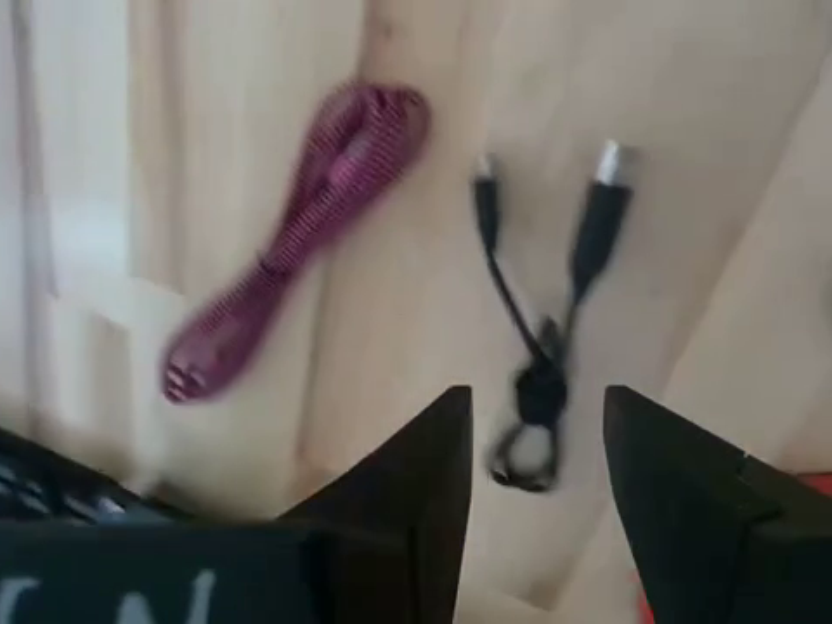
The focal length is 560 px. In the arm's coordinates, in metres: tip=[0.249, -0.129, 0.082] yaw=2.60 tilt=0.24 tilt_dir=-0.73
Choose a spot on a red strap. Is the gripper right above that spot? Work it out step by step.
Red strap: pixel (370, 129)
Spot straight below the gripper: (583, 292)
Gap right in the image ≈ -0.072 m
Gap up in the image ≈ 0.055 m
Image right, in the arm's axes = (cos(yaw), sin(yaw)) = (cos(2.60), sin(2.60)) = (-0.857, 0.516)
Image up, in the arm's axes = (-sin(yaw), cos(yaw)) = (-0.516, -0.857)
Move = gap right × image right + gap up × image up = -0.072 × (-0.857, 0.516) + 0.055 × (-0.516, -0.857) = (0.033, -0.084) m
Goal = tip + move = (0.249, -0.129) + (0.033, -0.084) = (0.282, -0.213) m
Distance to move = √(0.033² + (-0.084)²) = 0.090 m
Lined up (within 0.02 m)? 0.090 ≥ 0.02, so no
